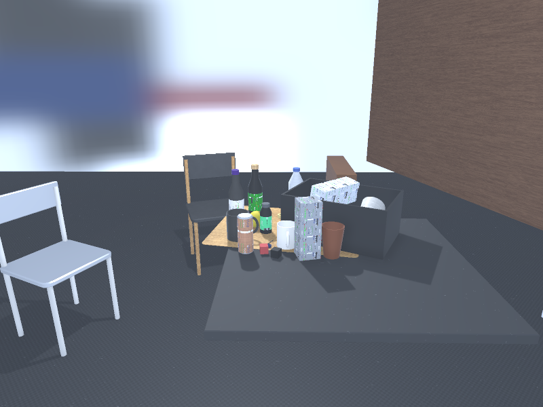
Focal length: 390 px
Q1. The cup seen at (332, 239) and the spot at (296, 169): distance, in m? A rough figure will do.
A1. 0.5

Q2. From the camera, how far is the mug seen at (286, 235), in m? A rough figure will do.
A2. 1.4

Q3. What distance separates the spot at (296, 169) from the camera, in m? A rough figure will do.
A3. 1.6

Q4. I'd like the distance from the camera to the can seen at (245, 233). (Unit: m) A rough figure will do.
A4. 1.3

Q5. What distance separates the spot at (445, 267) from the camera, in m? A rough figure will do.
A5. 1.3

Q6. Estimate the distance between the camera and the spot at (252, 301). (Unit: m) A rough figure will do.
A6. 1.1

Q7. Next, the distance between the can seen at (245, 233) and the spot at (53, 392). (Unit: m) A rough figure will do.
A7. 1.4

